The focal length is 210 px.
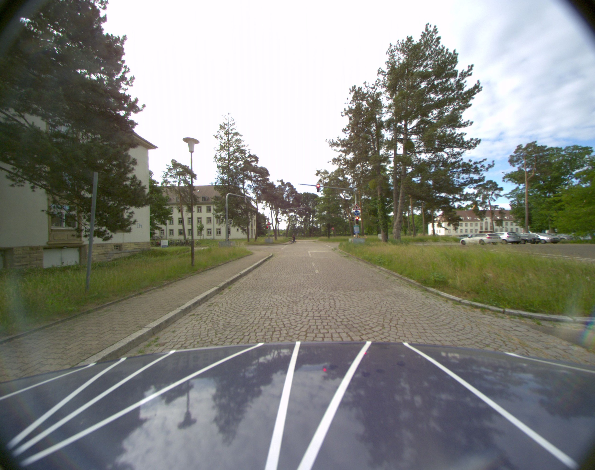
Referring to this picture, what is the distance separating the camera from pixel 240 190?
3677cm

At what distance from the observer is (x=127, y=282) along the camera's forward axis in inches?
240

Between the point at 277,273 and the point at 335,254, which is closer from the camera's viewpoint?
the point at 277,273

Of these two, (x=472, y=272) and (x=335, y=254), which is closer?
(x=472, y=272)

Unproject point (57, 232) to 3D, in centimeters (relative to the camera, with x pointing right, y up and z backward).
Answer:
(-1707, 36, -1476)

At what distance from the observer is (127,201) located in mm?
8739

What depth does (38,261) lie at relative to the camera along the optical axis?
1375 cm

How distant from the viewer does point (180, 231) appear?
64454 millimetres

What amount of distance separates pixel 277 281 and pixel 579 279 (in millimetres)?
8263

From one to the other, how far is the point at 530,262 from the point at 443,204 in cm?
1986

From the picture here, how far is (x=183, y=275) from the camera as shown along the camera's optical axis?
7.68m

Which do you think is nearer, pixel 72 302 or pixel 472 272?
pixel 72 302

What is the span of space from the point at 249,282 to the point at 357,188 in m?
21.0

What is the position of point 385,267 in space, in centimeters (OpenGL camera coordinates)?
(407, -144, -983)

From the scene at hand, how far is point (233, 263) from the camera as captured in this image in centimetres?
1205

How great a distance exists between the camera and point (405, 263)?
8.65m

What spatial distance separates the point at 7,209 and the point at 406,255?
72.8ft

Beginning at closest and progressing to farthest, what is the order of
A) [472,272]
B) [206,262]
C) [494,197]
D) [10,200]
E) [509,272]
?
[509,272] → [472,272] → [206,262] → [10,200] → [494,197]

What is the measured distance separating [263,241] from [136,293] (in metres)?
40.9

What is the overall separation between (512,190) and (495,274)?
306 feet

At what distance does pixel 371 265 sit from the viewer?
36.7ft

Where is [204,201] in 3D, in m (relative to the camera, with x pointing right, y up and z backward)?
(-28.78, 10.79, -63.72)

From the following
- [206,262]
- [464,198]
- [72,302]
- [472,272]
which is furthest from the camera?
[464,198]
